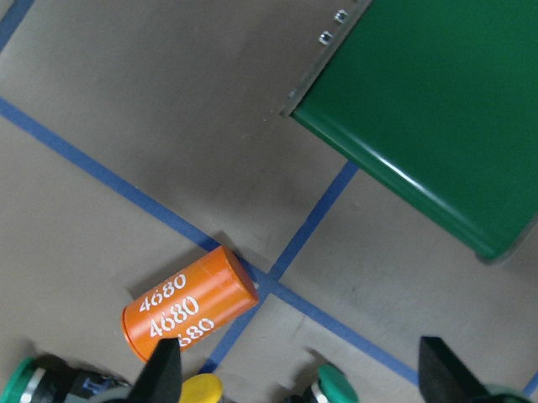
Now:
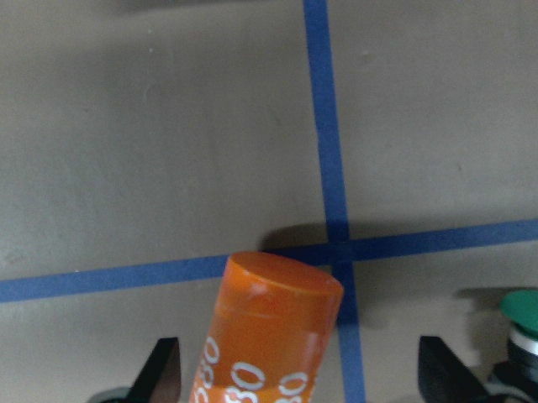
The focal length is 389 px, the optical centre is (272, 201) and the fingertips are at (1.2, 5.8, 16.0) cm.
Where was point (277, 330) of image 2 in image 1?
[219, 295]
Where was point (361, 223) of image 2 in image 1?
[289, 278]
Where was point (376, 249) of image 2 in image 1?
[285, 295]
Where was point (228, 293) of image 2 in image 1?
[208, 261]
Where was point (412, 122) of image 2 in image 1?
[350, 251]
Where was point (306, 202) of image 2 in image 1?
[272, 247]
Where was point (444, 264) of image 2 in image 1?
[310, 328]
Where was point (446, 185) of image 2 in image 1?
[341, 292]
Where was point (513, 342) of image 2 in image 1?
[311, 388]
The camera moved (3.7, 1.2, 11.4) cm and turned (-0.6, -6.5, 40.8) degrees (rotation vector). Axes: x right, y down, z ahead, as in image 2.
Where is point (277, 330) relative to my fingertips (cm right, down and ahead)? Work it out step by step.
Match in image 1: (219, 295)
Lens distortion: small
Corrected for the turn = (219, 295) rotated by (0.6, 6.5, -40.8) degrees = (332, 288)
Parallax in x = 332 − 277 = 55 px
Pixels from centre = 332 − 272 = 60 px
Depth = (focal length × move right − pixels from centre × move ahead) / parallax = (389 × 3.7 − 60 × 11.4) / 55 = (1439.3 − 684) / 55 = 755.3 / 55 = 13.7 cm
Right of the camera = (x − centre x) × depth / focal length = (277 − 272) × 13.7 / 389 = 0.2 cm
Down from the camera = (y − centre y) × depth / focal length = (330 − 201) × 13.7 / 389 = 4.5 cm
From the fingertips = (right, down, depth) − fingertips = (0.2, 4.5, 13.7) − (1.2, 5.8, 16.0) = (-1.0, -1.3, -2.3) cm
Between the fingers? maybe
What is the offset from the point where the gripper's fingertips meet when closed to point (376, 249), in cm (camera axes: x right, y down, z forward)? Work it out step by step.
Match in image 1: (285, 295)
Lens distortion: small
Corrected for the turn = (285, 295) rotated by (0.6, 6.5, -40.8) degrees = (384, 246)
Parallax in x = 384 − 376 = 8 px, too small to triangulate
Depth by eye ≈ 17.9 cm
Right of the camera = (x − centre x) × depth / focal length = (376 − 272) × 17.9 / 389 = 4.8 cm
Down from the camera = (y − centre y) × depth / focal length = (249 − 201) × 17.9 / 389 = 2.2 cm
From the fingertips = (right, down, depth) − fingertips = (4.8, 2.2, 17.9) − (1.2, 5.8, 16.0) = (3.6, -3.6, 1.9) cm
Between the fingers? no
